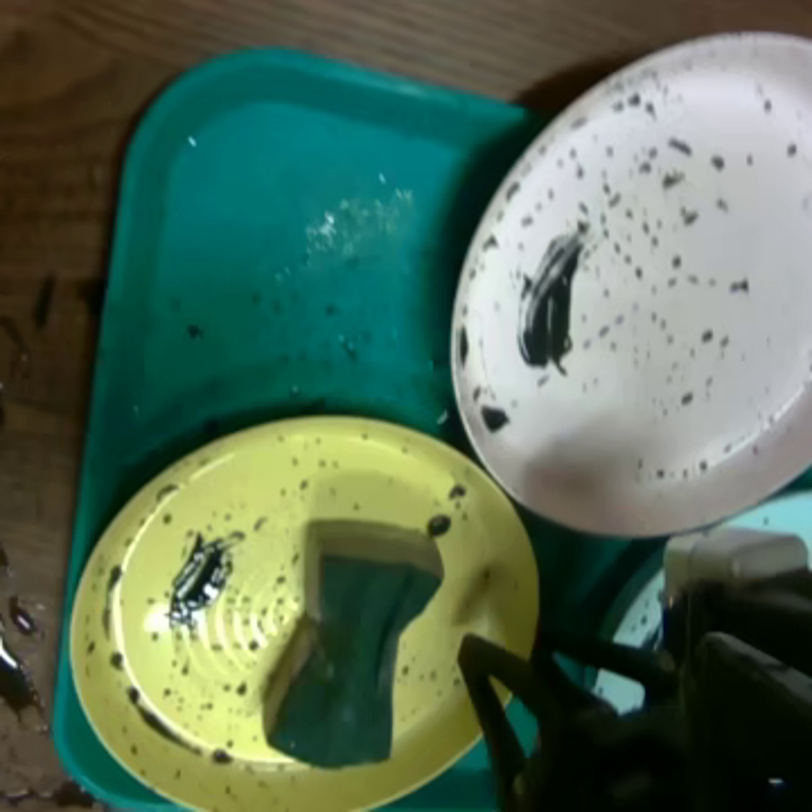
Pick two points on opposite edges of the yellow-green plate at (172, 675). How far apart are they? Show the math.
True size ≈ 18.8 cm
Edge pixels: (73, 613), (537, 613)
Size in pixels = 537 - 73 = 464 px
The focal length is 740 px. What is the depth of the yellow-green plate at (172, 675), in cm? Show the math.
Depth = focal length · true size / size in pixels = 740 · 18.8 / 464 = 30.0 cm
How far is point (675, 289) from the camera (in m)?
0.28
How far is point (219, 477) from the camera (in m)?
0.28
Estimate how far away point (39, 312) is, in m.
0.26
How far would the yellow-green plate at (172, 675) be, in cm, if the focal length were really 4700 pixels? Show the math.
Depth = focal length · true size / size in pixels = 4700 · 18.8 / 464 = 190.4 cm
